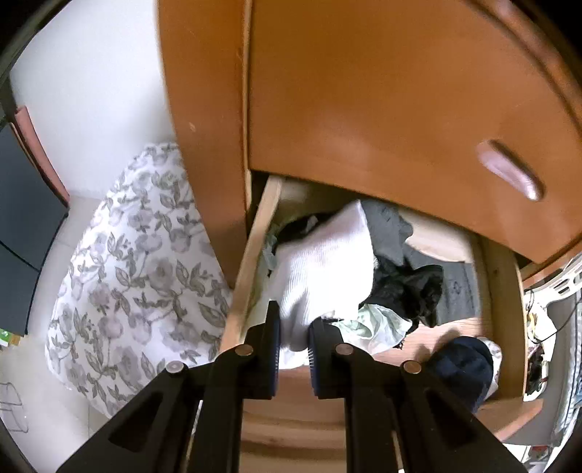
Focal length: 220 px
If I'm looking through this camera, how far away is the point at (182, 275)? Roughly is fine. about 38cm
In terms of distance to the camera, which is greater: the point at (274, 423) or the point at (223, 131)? the point at (274, 423)
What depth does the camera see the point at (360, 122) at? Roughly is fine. about 10cm
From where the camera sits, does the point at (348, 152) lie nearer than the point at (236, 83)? no
